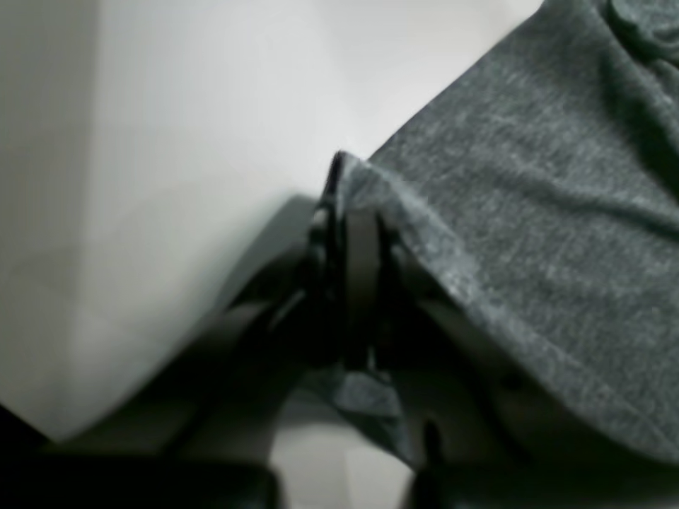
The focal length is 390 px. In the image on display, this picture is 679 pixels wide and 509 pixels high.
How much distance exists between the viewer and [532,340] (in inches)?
7.25

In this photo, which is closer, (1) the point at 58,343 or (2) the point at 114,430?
(2) the point at 114,430

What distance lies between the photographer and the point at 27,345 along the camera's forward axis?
0.14 meters

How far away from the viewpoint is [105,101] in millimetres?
156

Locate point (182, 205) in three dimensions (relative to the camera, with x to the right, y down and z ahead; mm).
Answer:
(-63, -20, 156)

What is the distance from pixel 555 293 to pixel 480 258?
0.04 meters

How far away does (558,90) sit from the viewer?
0.20 metres

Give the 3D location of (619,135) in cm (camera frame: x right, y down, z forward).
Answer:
(15.0, -6.4, 20.2)

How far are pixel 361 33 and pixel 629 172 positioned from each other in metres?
0.16

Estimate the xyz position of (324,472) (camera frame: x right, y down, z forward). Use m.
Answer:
(-0.006, 0.088, 0.154)

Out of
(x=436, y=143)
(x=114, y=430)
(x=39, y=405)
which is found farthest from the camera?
(x=436, y=143)

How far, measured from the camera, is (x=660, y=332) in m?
0.20

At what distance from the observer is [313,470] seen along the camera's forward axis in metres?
0.15

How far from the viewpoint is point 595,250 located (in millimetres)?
197

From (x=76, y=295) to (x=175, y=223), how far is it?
0.04 m

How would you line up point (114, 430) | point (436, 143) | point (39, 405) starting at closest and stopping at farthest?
1. point (114, 430)
2. point (39, 405)
3. point (436, 143)

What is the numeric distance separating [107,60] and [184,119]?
1.53 inches

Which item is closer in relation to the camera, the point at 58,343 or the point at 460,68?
the point at 58,343

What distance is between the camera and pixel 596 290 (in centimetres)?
19.5

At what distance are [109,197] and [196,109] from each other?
5.0 centimetres

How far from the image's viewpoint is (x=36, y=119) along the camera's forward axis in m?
0.15

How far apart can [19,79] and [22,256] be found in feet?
0.23

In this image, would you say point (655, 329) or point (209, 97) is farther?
point (655, 329)
